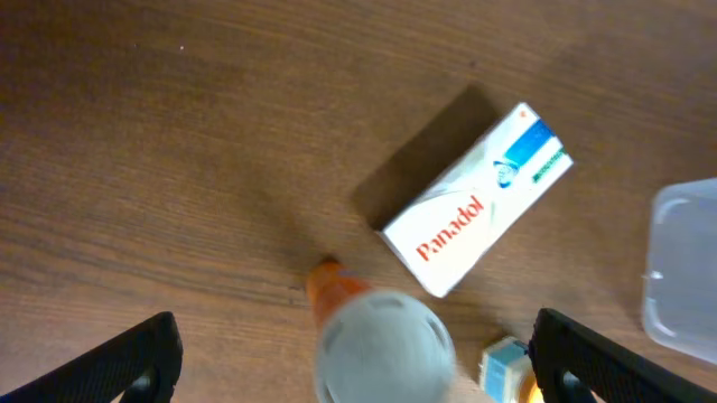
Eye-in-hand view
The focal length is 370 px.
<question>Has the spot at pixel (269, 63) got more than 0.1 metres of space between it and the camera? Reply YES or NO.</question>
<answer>YES</answer>
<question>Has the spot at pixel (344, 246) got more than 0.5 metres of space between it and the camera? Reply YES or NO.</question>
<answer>NO</answer>
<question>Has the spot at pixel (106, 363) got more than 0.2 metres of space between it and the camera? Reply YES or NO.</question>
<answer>NO</answer>
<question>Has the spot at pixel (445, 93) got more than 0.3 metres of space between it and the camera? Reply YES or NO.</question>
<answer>NO</answer>
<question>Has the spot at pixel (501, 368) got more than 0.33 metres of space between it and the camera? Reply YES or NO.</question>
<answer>NO</answer>
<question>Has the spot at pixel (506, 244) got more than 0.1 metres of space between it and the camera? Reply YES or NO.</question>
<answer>YES</answer>
